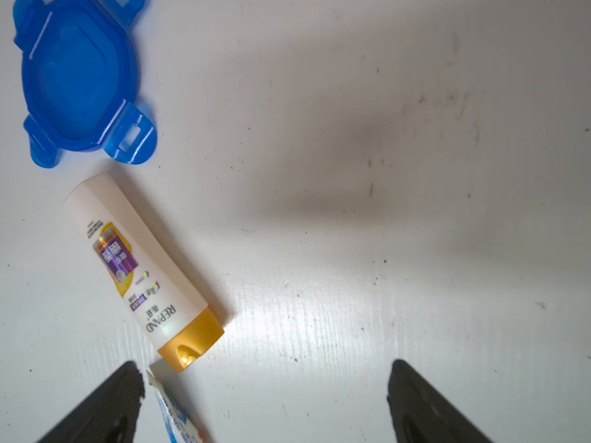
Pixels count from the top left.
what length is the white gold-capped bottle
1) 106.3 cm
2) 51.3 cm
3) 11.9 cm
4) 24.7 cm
3) 11.9 cm
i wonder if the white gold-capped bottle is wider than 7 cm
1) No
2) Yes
1) No
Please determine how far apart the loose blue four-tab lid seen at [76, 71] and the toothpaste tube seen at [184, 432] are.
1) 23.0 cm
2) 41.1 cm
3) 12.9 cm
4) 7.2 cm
1) 23.0 cm
